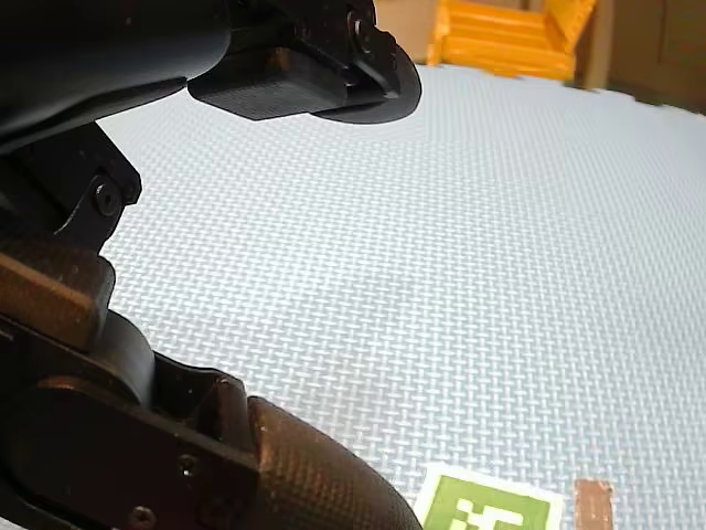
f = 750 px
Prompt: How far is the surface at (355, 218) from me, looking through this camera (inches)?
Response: About 12.5 in from the camera.

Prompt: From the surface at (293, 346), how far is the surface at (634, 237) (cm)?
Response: Looks like 17.4 cm.

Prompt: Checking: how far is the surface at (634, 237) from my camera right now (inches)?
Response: Somewhere near 12.2 in.

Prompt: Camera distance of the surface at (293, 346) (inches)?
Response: The camera is 9.8 in from the surface at (293, 346).

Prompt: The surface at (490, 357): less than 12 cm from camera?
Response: Nope

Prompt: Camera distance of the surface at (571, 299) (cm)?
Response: Roughly 27.0 cm.

